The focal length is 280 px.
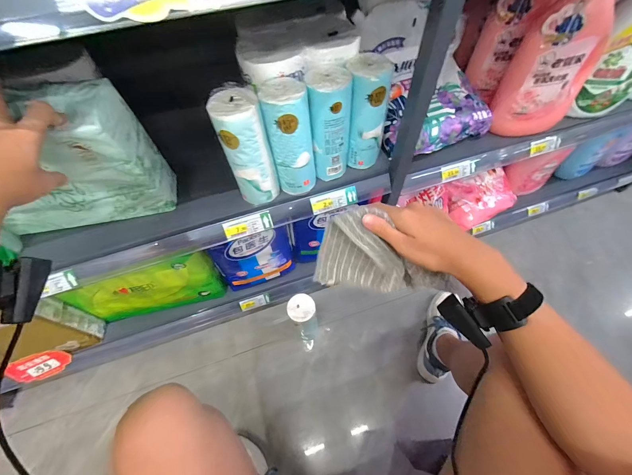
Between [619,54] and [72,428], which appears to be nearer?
[619,54]

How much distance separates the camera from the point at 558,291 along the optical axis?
38.77 inches

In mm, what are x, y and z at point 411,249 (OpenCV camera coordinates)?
(121, 15, 355)

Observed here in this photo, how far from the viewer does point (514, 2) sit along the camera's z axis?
578 millimetres

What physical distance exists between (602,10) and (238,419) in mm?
1189

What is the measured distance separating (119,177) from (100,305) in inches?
17.81

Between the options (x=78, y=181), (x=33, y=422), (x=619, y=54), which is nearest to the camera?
(x=78, y=181)

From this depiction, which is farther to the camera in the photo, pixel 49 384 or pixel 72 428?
pixel 49 384

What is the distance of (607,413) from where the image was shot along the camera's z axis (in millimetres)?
273

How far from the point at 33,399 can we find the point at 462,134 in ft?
4.37

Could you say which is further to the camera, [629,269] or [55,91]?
[629,269]

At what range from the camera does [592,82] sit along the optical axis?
0.66 metres

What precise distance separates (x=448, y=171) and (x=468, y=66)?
293 mm

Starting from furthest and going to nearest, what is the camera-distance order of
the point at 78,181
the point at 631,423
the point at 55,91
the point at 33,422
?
the point at 33,422, the point at 78,181, the point at 55,91, the point at 631,423

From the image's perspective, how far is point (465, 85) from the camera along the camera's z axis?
2.187 feet

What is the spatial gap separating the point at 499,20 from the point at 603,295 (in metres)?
0.95

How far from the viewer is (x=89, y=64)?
0.51m

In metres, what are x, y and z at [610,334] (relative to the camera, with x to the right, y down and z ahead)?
(1.021, 0.336, 0.970)

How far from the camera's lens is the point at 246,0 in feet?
0.95

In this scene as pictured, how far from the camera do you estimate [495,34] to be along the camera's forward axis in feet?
2.05

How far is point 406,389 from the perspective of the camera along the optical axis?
0.81 meters

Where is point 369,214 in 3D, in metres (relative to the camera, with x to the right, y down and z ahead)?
(0.070, -0.031, 0.371)

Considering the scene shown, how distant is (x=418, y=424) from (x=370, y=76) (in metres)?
0.86
